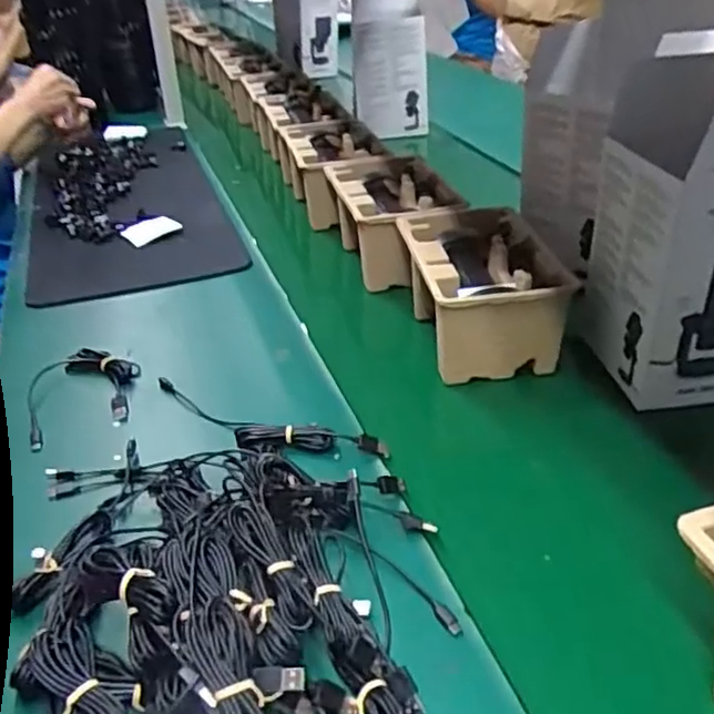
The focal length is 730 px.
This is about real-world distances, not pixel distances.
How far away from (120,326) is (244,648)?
1.952ft

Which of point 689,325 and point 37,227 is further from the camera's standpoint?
point 37,227

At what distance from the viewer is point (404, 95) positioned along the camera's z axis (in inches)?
60.33

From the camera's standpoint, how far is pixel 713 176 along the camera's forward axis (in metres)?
0.59

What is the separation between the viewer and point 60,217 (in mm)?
1152

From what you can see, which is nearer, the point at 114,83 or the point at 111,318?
the point at 111,318

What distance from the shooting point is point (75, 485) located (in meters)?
0.64

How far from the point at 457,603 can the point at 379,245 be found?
504mm

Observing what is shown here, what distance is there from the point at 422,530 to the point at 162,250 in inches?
27.26

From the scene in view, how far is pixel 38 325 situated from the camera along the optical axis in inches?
36.93

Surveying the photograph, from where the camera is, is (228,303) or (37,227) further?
(37,227)

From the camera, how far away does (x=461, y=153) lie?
1.63 meters

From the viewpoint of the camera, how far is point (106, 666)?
478 mm

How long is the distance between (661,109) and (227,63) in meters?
1.28

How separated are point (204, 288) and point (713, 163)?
64.4 centimetres

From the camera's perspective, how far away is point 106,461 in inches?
26.62

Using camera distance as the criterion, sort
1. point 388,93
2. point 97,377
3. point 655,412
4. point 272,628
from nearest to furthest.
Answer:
point 272,628, point 655,412, point 97,377, point 388,93

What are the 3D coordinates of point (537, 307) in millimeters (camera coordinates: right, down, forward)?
(177, -48, 720)

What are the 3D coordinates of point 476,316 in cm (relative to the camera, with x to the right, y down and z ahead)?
(11.6, -4.0, 71.6)

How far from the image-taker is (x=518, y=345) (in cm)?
74.5

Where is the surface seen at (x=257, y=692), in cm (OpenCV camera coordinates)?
(-5.6, 19.0, 41.5)

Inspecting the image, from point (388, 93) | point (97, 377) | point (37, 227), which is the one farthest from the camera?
point (388, 93)

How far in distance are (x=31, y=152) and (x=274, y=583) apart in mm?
1222
